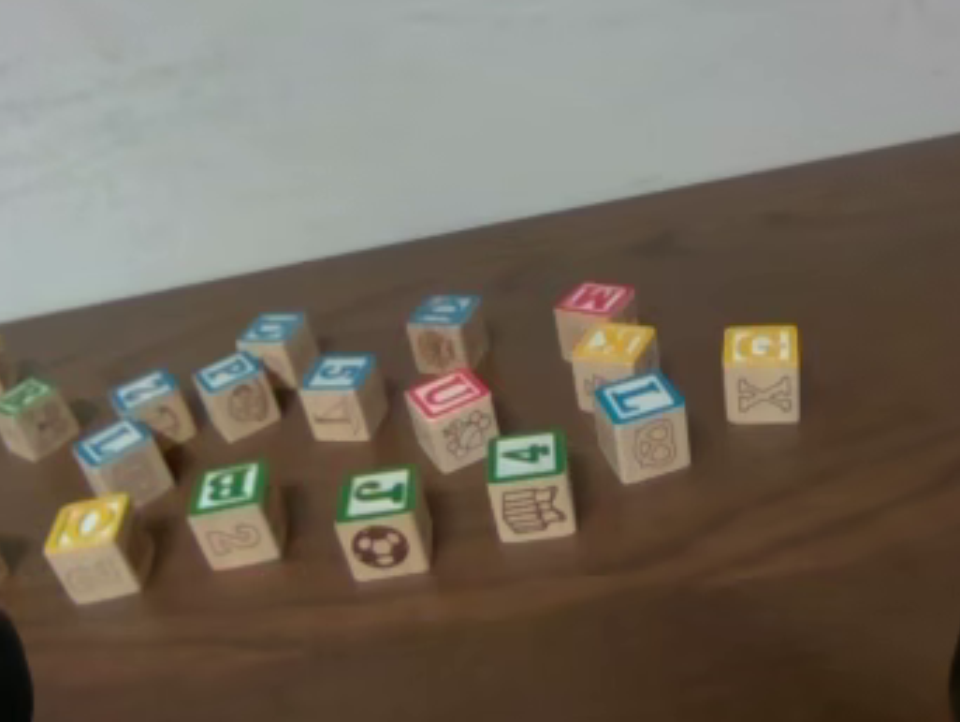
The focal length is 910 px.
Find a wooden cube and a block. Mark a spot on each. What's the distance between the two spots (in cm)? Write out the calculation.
Wooden cube: at (237, 501), depth ≈ 36.0 cm
Block: at (641, 417), depth ≈ 35.7 cm
Gap in the image plane ≈ 16.2 cm
Depth gap = 36.0 - 35.7 = 0.3 cm
Straight-line distance = √(gap in the image plane² + depth gap²) = √(16.2² + 0.3²) = 16.2 cm
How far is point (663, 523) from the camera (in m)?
0.347
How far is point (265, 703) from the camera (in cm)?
31.1
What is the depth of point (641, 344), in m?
0.401
